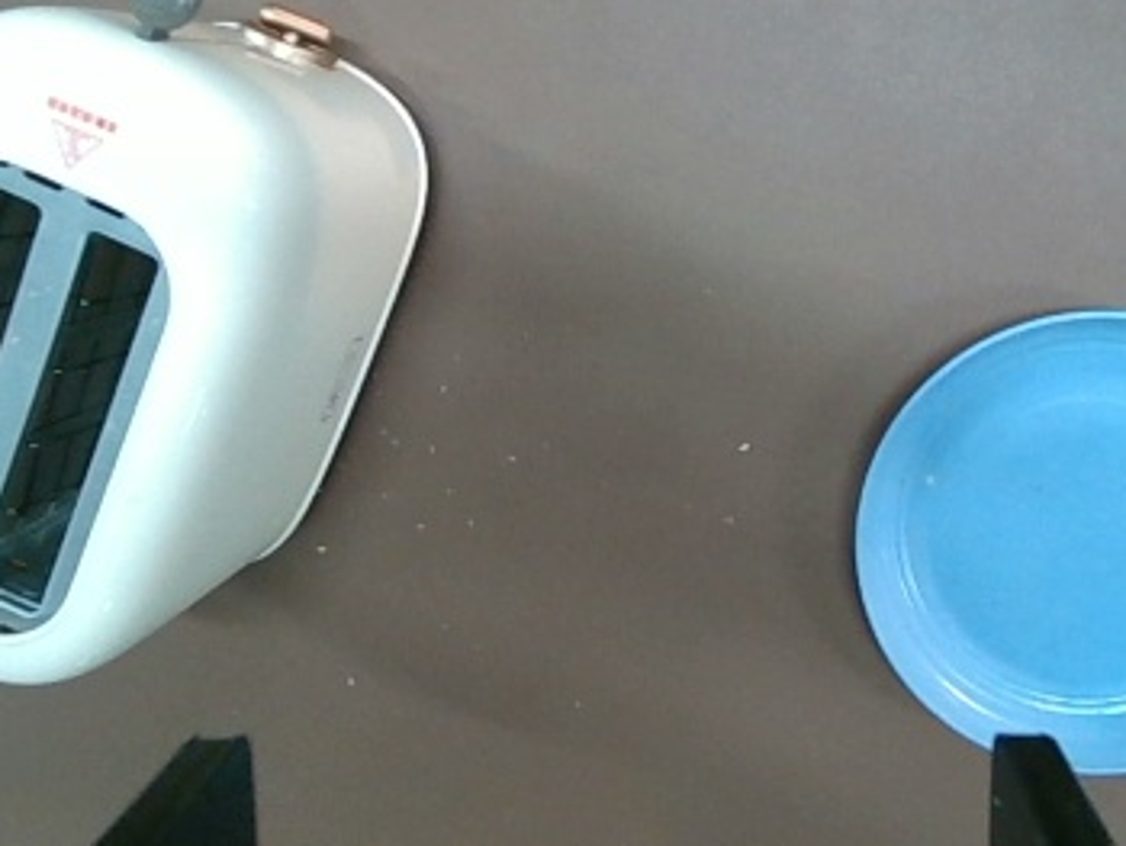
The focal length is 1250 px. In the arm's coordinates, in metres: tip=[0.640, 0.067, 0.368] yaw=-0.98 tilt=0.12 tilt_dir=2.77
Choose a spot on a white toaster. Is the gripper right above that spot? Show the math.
White toaster: at (104, 342)
Going straight down, the gripper lands at: (768, 297)
Offset right in the picture ≈ -0.220 m
Offset up in the picture ≈ 0.007 m (measured parallel to the ground, though from here the point appears below the landing spot)
Picture right, in the arm's axes = (cos(yaw), sin(yaw)) = (cos(-0.98), sin(-0.98)) = (0.557, -0.830)
Picture up, in the arm's axes = (-sin(yaw), cos(yaw)) = (0.830, 0.557)
Move = offset right × picture right + offset up × picture up = -0.220 × (0.557, -0.830) + 0.007 × (0.830, 0.557) = (-0.117, 0.186) m
Target = tip + move = (0.640, 0.067) + (-0.117, 0.186) = (0.523, 0.253) m
Distance to move = √((-0.117)² + 0.186²) = 0.220 m
Lined up (within 0.02 m)? 0.220 ≥ 0.02, so no
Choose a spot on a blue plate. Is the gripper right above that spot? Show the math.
Blue plate: at (1101, 538)
Going straight down, the gripper lands at: (768, 297)
Offset right in the picture ≈ 0.143 m
Offset up in the picture ≈ -0.105 m
Picture right, in the arm's axes = (cos(yaw), sin(yaw)) = (cos(-0.98), sin(-0.98)) = (0.557, -0.830)
Picture up, in the arm's axes = (-sin(yaw), cos(yaw)) = (0.830, 0.557)
Move = offset right × picture right + offset up × picture up = 0.143 × (0.557, -0.830) + (-0.105) × (0.830, 0.557) = (-0.007, -0.177) m
Target = tip + move = (0.640, 0.067) + (-0.007, -0.177) = (0.633, -0.110) m
Distance to move = √((-0.007)² + (-0.177)²) = 0.177 m
Lined up (within 0.02 m)? 0.177 ≥ 0.02, so no
